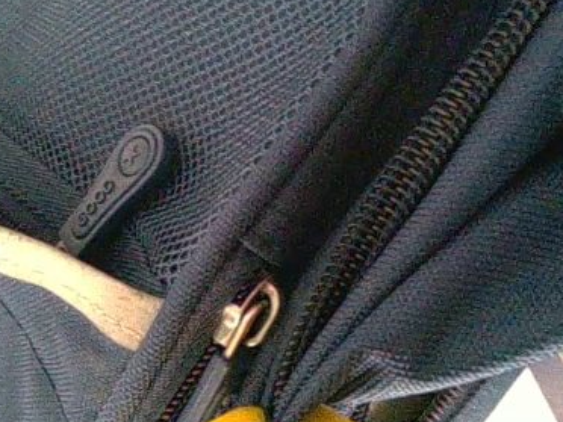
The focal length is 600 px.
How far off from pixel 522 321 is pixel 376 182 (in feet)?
0.101

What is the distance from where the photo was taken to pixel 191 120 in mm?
130

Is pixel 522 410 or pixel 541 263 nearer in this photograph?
pixel 541 263

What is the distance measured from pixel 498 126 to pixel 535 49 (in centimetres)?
1.3

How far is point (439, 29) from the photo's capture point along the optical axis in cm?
10.8

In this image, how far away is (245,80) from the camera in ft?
0.403

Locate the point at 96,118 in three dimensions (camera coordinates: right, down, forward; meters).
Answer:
(-0.046, -0.023, 0.148)

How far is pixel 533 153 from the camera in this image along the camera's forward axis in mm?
91

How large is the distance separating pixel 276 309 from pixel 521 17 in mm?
61

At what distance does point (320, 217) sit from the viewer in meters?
0.104

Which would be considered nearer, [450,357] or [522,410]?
[450,357]

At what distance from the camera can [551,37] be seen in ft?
0.300

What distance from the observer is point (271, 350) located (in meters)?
0.098

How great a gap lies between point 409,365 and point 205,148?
63 millimetres

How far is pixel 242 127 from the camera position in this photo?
0.394 feet

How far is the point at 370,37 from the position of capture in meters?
0.106

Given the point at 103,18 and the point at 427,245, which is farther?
the point at 103,18

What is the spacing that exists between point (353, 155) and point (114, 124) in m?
0.066

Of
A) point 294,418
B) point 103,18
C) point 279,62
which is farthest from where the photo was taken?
point 103,18

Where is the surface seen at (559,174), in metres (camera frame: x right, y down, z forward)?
(0.043, -0.006, 0.092)

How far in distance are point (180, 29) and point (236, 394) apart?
0.081 meters

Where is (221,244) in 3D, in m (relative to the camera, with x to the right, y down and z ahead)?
(-0.010, 0.006, 0.102)

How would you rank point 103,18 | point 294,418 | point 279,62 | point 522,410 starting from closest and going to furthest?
point 294,418, point 279,62, point 103,18, point 522,410
